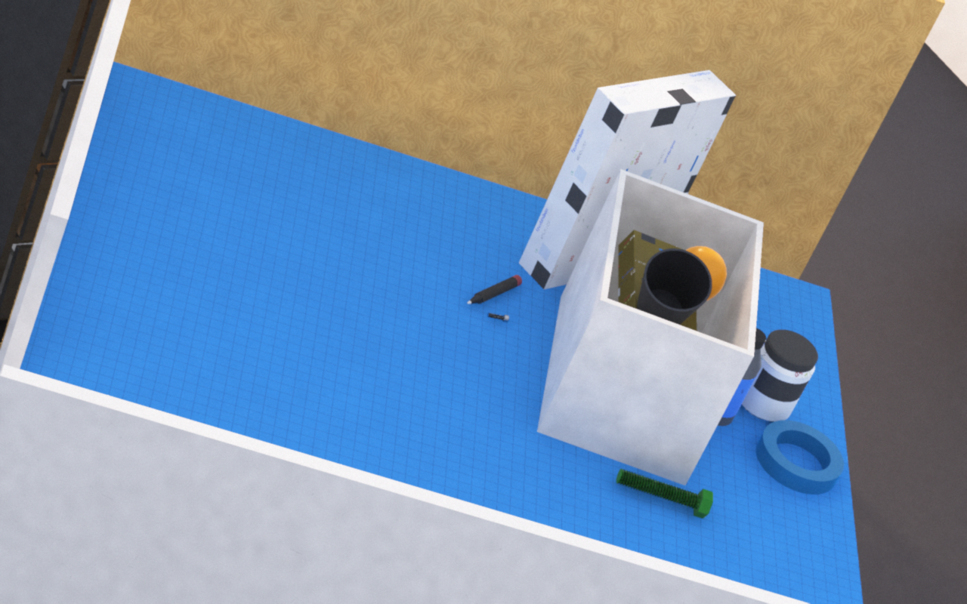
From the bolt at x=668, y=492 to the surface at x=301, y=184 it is 67cm.
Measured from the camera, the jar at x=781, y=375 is 356cm away.
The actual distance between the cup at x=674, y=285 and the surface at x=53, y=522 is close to 85cm.
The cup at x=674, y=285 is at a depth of 345cm.
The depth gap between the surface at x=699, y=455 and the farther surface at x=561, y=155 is 59cm.
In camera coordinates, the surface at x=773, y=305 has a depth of 383cm.
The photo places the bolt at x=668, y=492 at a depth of 338cm.
